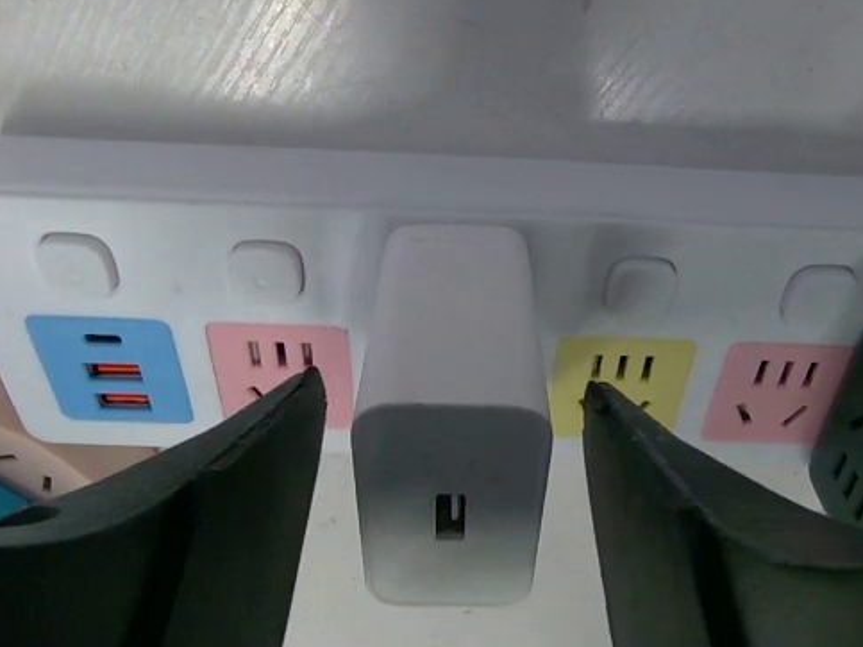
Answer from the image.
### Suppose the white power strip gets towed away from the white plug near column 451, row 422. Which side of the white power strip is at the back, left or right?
right

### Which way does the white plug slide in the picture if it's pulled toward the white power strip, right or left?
left

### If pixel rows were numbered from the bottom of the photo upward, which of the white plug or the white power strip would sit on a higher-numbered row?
the white power strip

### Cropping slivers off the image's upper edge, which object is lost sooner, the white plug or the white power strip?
the white power strip

